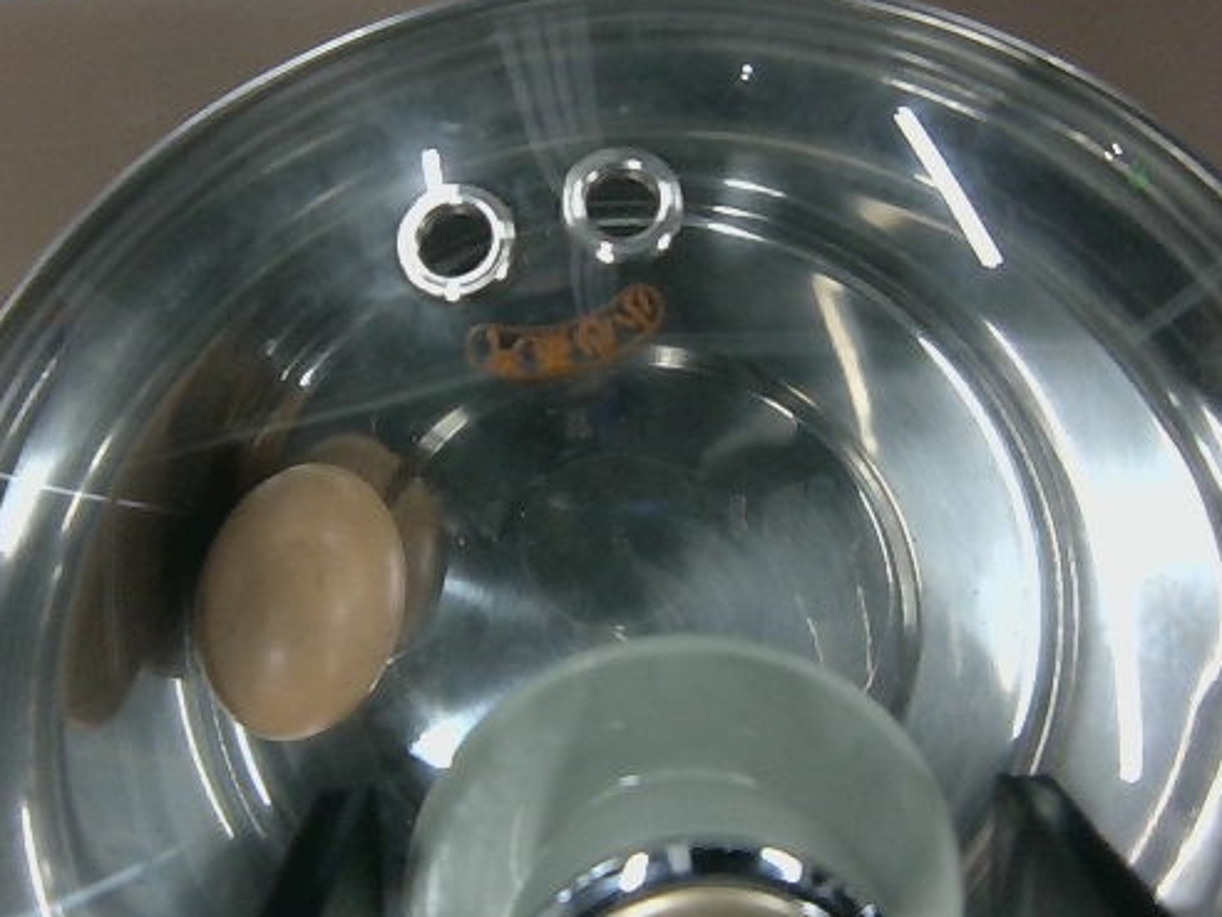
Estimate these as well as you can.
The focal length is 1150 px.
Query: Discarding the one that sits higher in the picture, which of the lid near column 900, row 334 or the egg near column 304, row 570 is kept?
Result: The egg.
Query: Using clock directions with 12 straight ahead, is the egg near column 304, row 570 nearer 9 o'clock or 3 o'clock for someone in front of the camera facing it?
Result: 3 o'clock.
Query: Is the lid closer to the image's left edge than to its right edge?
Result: No.
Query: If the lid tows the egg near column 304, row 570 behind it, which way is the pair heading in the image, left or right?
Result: Right.
